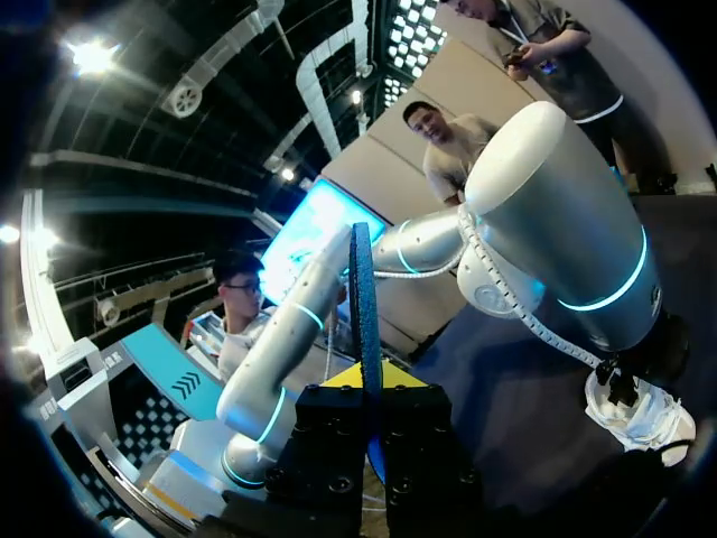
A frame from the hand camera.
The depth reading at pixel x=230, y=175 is 15 feet.
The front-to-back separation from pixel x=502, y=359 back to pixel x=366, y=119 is 15 feet.
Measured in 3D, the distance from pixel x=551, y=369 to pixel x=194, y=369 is 9 feet.
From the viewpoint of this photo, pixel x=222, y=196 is 16 feet away.
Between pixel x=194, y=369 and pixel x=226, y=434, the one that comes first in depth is pixel x=226, y=434.
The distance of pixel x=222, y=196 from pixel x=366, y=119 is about 14 feet.
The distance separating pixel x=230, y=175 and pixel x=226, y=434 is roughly 19 feet.
